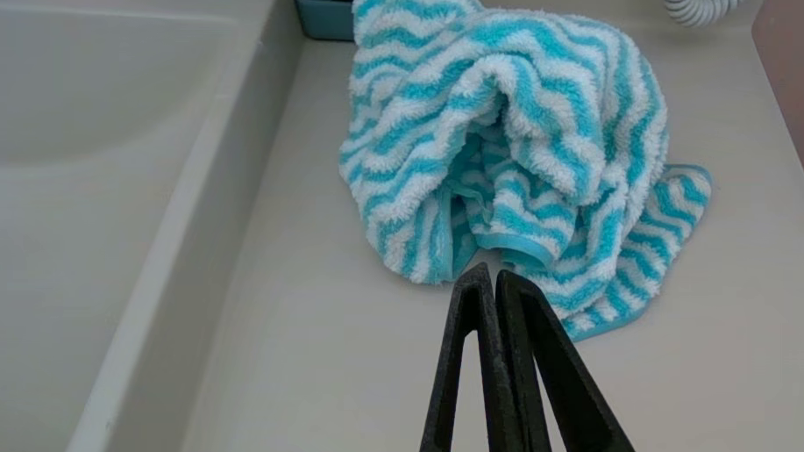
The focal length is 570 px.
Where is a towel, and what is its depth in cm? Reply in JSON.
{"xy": [558, 89], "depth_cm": 25.8}
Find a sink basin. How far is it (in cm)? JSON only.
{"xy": [88, 106], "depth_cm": 41.0}
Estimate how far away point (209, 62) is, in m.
0.379
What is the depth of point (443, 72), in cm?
27.1
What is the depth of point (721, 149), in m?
0.400
